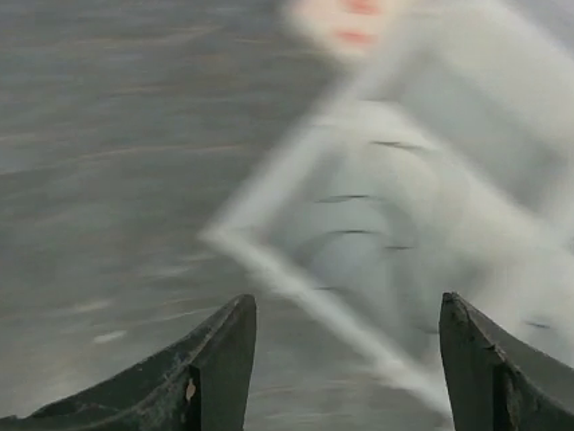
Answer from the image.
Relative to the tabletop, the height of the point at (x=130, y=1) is 0.0cm.
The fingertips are 22.6cm off the tabletop.
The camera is 37.4cm above the tabletop.
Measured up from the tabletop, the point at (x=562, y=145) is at 2.2cm.
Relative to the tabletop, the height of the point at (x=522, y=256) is 7.1cm.
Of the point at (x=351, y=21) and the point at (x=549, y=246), the point at (x=351, y=21) is lower.
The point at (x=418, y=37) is 3.8cm above the tabletop.
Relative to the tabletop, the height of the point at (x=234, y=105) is 0.0cm.
